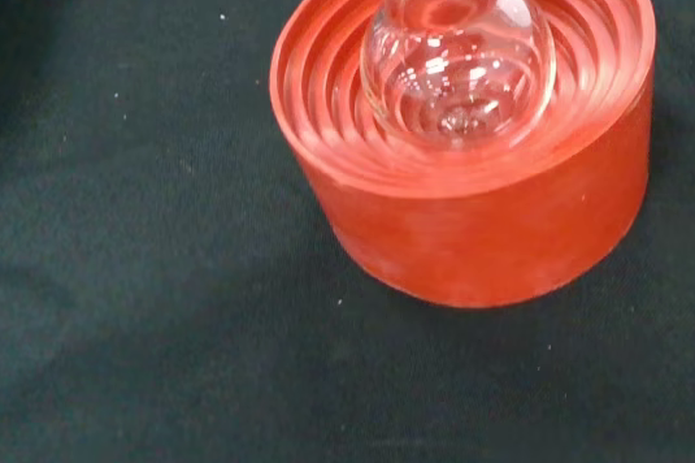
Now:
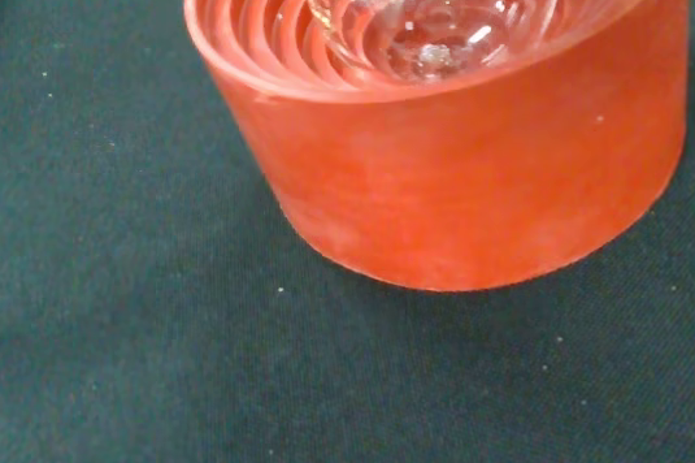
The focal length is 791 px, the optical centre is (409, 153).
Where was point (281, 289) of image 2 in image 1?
[340, 301]
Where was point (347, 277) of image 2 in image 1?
[390, 292]
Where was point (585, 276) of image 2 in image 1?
[569, 297]
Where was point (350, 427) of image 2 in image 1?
[399, 410]
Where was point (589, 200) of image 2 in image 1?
[573, 247]
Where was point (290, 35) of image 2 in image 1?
[345, 106]
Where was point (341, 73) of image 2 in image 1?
[384, 138]
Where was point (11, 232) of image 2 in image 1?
[115, 244]
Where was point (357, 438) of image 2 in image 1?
[405, 418]
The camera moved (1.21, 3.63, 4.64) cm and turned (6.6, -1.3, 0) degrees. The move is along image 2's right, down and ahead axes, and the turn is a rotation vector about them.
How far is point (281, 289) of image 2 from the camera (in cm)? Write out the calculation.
In image 1: (340, 301)
Lens distortion: small
Without the rotation = (340, 301) rotated by (-6.6, 1.3, 0) degrees = (356, 397)
Shift in y = 397 - 289 = 108 px
Pixels from centre = 397 - 153 = 244 px
Depth = (focal length × move down - pixels from centre × move ahead) / shift = (791 × 3.63 - 244 × 4.64) / 108 = (2871.33 - 1132.16) / 108 = 1739.17 / 108 = 16.1 cm
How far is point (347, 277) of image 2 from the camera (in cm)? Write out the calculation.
In image 1: (390, 292)
Lens distortion: small
Without the rotation = (390, 292) rotated by (-6.6, 1.3, 0) degrees = (408, 388)
Shift in y = 388 - 277 = 111 px
Pixels from centre = 388 - 153 = 235 px
Depth = (focal length × move down - pixels from centre × move ahead) / shift = (791 × 3.63 - 235 × 4.64) / 111 = (2871.33 - 1090.4) / 111 = 1780.93 / 111 = 16.0 cm
